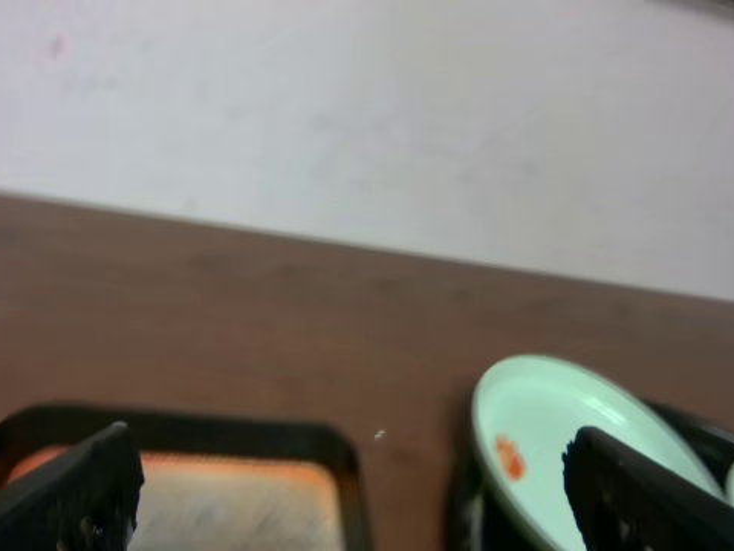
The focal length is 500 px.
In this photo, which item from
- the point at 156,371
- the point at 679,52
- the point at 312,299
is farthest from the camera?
the point at 679,52

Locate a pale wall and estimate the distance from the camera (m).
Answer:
[350,138], 0.580 m

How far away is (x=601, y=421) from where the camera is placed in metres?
0.41

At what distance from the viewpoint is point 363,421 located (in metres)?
0.37

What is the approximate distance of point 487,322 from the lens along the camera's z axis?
55.0 centimetres

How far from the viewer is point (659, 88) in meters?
0.62

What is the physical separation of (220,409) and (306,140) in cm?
34.1

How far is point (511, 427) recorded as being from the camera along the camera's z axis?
366 mm

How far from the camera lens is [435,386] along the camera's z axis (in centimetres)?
42.6

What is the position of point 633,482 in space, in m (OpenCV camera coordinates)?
(0.040, 0.031, 0.075)

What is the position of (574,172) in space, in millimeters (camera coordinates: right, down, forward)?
(270, -135, 655)

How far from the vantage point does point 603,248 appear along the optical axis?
2.390 feet

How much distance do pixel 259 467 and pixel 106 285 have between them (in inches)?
9.68

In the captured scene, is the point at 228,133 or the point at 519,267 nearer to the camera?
the point at 228,133

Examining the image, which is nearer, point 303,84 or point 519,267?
point 303,84

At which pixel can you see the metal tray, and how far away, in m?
[243, 490], 0.278 m

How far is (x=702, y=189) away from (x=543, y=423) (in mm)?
523

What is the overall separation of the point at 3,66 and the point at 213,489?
47.9 centimetres

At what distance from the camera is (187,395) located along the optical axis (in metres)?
0.34
